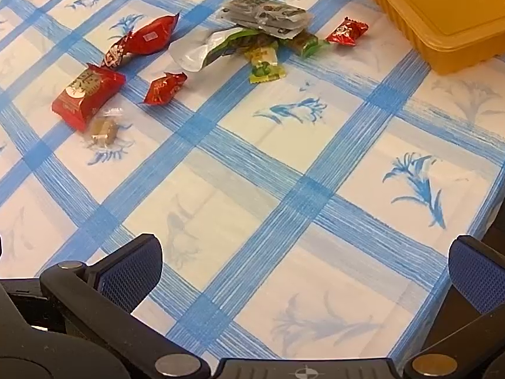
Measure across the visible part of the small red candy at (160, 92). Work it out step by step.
True size ≈ 3.7 cm
Endpoints: (149, 106), (176, 73)
Size in pixels = √((176 - 149)² + (106 - 73)²) = 43 px
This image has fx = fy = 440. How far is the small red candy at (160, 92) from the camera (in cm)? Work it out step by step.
Depth = focal length · true size / size in pixels = 440 · 3.7 / 43 = 37.9 cm
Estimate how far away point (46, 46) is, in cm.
45.8
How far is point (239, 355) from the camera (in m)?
0.242
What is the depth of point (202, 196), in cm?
31.6
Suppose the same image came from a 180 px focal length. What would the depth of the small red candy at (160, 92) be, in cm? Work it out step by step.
Depth = focal length · true size / size in pixels = 180 · 3.7 / 43 = 15.5 cm
